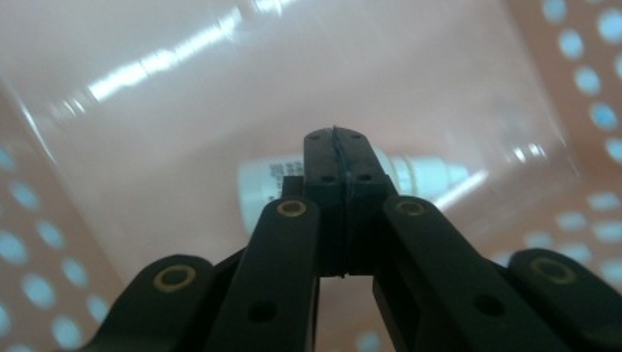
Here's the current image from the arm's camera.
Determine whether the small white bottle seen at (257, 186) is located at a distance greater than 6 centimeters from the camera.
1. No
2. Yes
2

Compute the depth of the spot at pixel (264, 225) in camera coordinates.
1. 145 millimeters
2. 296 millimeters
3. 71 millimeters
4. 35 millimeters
3

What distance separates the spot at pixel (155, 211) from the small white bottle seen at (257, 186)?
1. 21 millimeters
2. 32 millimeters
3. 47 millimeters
3

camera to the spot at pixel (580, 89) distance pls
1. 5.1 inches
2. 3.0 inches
1

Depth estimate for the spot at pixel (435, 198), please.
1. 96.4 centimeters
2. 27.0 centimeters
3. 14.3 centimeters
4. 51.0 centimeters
3

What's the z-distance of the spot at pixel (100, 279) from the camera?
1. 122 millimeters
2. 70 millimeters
1

